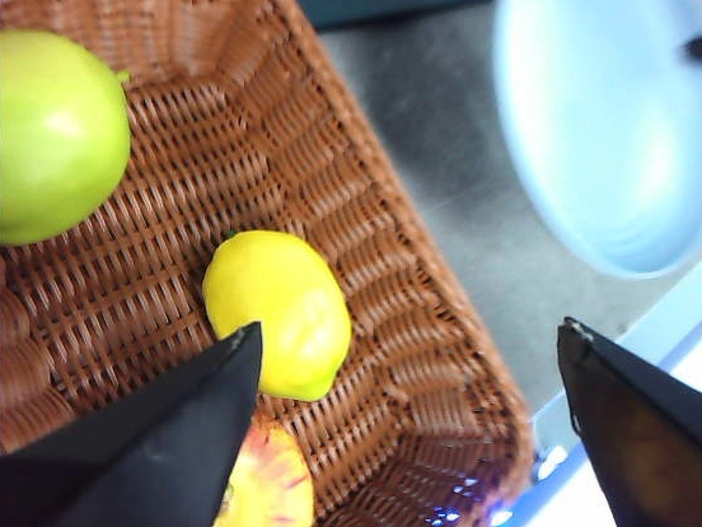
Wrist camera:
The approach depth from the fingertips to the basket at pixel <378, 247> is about 15.6 centimeters.
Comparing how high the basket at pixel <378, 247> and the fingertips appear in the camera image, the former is higher.
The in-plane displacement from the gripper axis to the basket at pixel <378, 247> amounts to 1.8 centimeters to the left and 4.3 centimeters down.
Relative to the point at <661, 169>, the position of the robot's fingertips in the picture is lower.
